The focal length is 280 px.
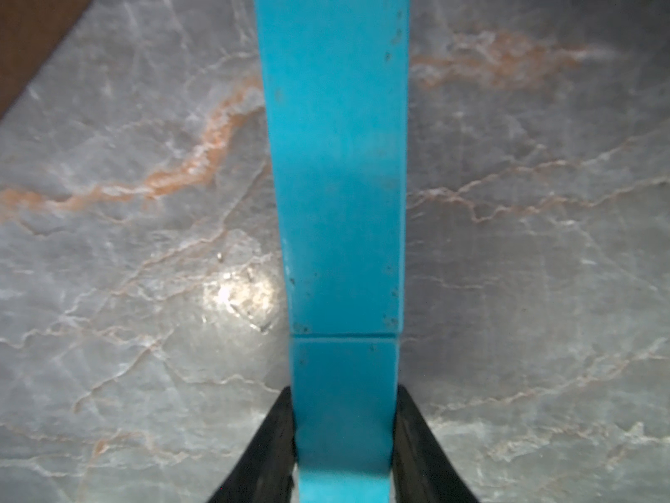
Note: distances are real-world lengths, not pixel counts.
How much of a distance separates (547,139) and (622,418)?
9.6 cm

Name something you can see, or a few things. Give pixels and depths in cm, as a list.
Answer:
- tail-end long teal bar [342,365]: 7.8 cm

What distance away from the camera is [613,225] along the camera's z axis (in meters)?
0.078

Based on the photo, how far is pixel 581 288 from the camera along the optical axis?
0.274 ft

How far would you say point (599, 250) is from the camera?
0.262 feet

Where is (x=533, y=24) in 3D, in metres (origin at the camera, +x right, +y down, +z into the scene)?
(0.047, -0.050, 0.065)

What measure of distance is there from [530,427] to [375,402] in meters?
0.063

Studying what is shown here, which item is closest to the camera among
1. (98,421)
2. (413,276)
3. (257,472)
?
(257,472)

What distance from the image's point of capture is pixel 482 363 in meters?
0.092

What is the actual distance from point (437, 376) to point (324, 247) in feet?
0.198

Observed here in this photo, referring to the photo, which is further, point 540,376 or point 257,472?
point 540,376

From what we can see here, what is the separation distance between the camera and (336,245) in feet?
0.222

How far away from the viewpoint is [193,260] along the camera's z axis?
86 millimetres

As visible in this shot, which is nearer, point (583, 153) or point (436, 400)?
point (583, 153)

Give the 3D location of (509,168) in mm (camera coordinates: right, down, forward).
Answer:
(47, -21, 74)

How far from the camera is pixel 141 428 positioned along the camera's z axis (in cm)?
10.6

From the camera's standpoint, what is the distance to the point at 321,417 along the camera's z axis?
83 mm

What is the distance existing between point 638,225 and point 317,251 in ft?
0.296
